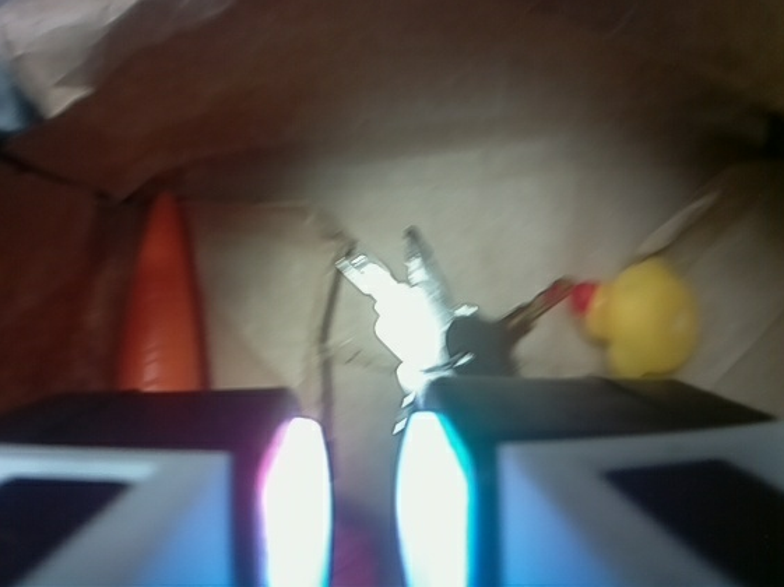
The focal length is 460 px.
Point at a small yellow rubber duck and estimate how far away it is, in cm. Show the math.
Position in the image: (643, 313)
Endpoints: (596, 338), (695, 301)
Span in pixels = sqrt((695 - 596)^2 + (338 - 301)^2) = 106 px
Real span: about 2.8 cm
Distance from the camera = focal length * real span / span in pixels = 460 * 2.8 / 106 = 12.2 cm
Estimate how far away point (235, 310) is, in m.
0.175
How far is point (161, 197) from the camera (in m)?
0.183
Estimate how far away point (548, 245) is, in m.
0.152
